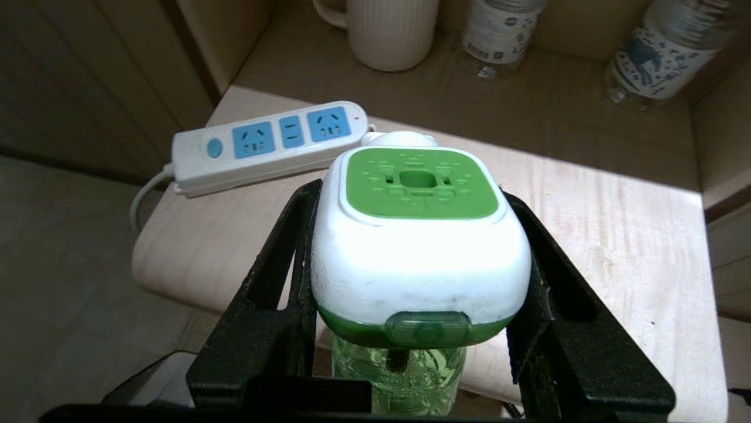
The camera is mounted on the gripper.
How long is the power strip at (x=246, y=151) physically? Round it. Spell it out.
seventeen centimetres
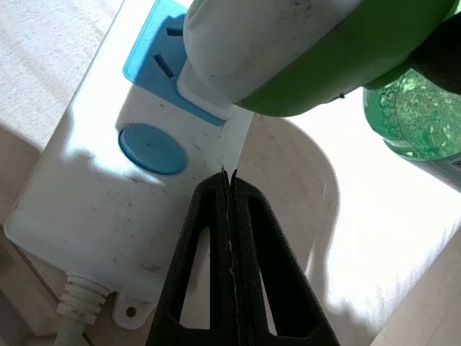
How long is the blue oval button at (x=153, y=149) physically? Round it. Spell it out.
two centimetres
